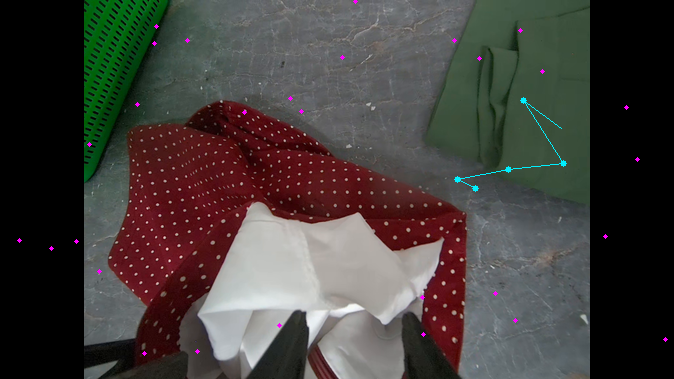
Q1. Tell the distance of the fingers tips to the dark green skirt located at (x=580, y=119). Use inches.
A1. 10.5 inches.

